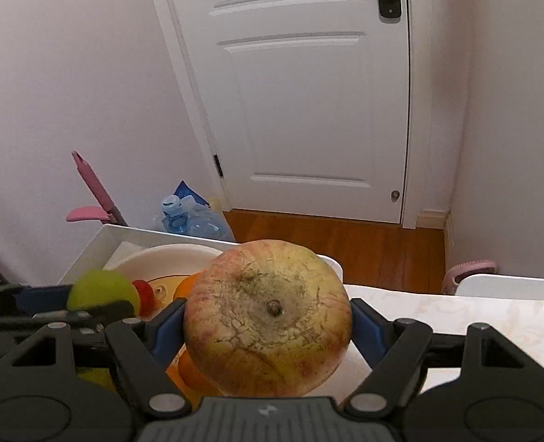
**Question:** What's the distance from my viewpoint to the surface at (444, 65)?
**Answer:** 0.857m

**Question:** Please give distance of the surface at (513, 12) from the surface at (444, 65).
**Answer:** 0.445m

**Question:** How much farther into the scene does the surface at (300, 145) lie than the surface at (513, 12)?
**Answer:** 0.815m

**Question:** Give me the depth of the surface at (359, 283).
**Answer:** 1.199m

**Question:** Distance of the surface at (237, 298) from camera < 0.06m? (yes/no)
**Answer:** no

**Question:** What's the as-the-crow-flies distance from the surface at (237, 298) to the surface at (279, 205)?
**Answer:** 1.381m

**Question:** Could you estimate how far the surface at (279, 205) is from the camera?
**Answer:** 1.488m

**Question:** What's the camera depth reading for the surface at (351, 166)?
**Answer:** 1.233m

